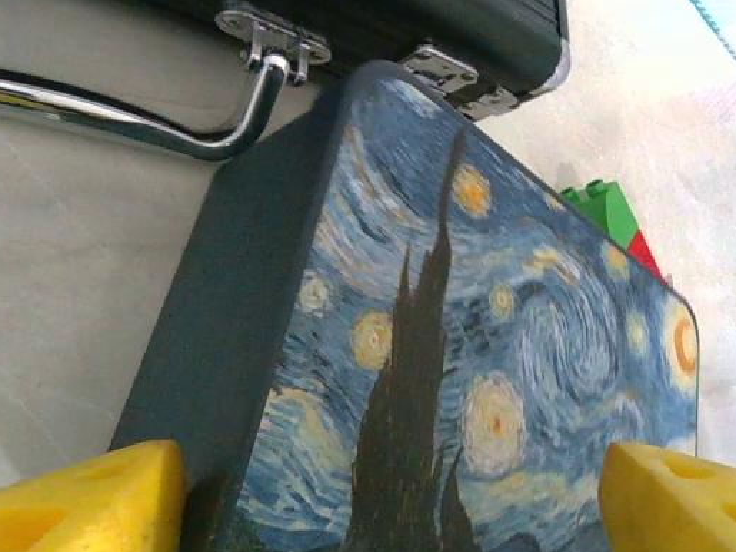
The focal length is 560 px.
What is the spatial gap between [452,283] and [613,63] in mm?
312

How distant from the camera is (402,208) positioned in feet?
0.38

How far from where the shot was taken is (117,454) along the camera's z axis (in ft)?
0.28

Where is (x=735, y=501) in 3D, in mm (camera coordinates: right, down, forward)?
(46, 28, 69)

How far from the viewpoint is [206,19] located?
0.509ft

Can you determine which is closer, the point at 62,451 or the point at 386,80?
the point at 386,80

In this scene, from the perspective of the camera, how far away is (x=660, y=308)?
186 millimetres

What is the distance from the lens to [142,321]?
0.16 meters

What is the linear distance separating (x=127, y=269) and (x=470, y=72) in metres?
0.12

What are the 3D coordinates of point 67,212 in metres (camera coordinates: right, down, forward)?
(-0.079, -0.017, 0.150)

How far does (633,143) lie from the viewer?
0.36m

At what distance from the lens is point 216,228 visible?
0.15 metres

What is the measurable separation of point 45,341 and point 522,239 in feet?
0.40

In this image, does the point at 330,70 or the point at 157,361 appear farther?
the point at 330,70

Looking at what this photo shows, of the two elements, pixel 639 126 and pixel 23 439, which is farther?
pixel 639 126

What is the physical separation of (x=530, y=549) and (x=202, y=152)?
0.445 feet

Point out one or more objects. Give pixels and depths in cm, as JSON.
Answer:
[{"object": "box", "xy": [512, 391], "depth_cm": 13.1}, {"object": "silver handle", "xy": [112, 117], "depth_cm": 14.9}]

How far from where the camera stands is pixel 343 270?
0.11 metres
